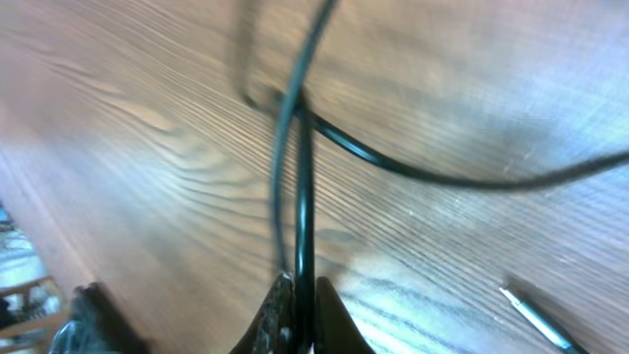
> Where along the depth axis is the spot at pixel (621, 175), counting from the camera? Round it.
13 cm
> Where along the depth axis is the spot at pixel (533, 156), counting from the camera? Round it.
14 cm
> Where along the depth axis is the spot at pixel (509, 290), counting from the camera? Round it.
15 cm
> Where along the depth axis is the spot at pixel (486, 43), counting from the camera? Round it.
15 cm
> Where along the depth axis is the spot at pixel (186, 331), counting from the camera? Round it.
27 cm
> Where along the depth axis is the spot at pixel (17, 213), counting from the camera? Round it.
47 cm
